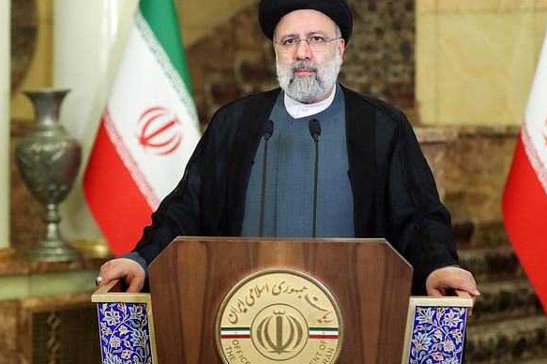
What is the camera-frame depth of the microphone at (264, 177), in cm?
525.8
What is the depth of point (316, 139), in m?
5.152
